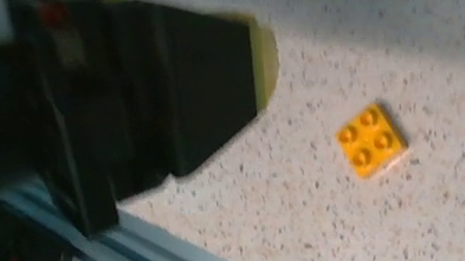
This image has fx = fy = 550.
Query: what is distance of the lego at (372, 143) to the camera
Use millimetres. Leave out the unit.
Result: 299
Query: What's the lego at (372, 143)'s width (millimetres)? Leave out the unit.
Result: 32
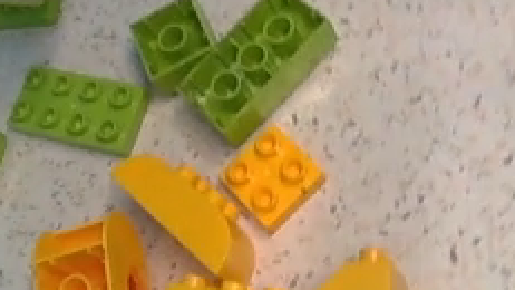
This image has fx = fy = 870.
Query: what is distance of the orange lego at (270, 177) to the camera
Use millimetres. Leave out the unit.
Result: 346
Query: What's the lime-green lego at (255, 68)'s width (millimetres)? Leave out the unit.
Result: 37
